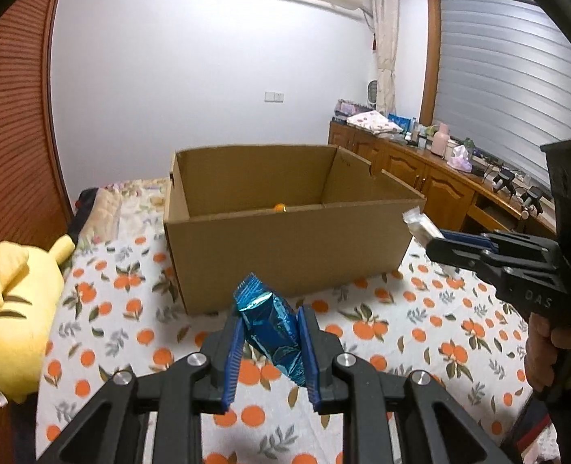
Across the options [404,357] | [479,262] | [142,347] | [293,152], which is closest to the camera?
[479,262]

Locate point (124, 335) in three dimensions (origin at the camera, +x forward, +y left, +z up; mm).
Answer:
(208, 171, -108)

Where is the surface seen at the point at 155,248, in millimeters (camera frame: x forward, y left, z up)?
(338, 195, -23)

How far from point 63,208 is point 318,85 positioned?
213.4 cm

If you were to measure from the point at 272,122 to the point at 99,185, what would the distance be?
5.238 feet

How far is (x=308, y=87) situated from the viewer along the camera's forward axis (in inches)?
76.63

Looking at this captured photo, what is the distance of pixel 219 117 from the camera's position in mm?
1828

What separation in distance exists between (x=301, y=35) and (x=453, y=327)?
7.496 feet

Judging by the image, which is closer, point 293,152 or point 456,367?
point 456,367

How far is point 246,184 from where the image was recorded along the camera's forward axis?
431mm

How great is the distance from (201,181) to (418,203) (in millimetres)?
330

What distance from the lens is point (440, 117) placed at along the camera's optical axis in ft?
5.074

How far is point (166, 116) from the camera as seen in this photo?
165.0cm

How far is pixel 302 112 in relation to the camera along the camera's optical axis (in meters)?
2.066

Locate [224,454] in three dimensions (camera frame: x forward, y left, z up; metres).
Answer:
(0.131, 0.045, -0.171)

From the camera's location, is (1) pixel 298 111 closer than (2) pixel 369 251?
No

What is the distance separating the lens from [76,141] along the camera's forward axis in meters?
1.383

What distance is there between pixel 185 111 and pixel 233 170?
168.6 cm

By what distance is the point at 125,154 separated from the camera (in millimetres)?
1652

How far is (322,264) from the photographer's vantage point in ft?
0.891

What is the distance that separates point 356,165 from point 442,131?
151.9 centimetres

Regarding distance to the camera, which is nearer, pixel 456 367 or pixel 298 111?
pixel 456 367

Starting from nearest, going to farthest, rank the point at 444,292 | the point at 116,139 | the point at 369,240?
1. the point at 369,240
2. the point at 444,292
3. the point at 116,139
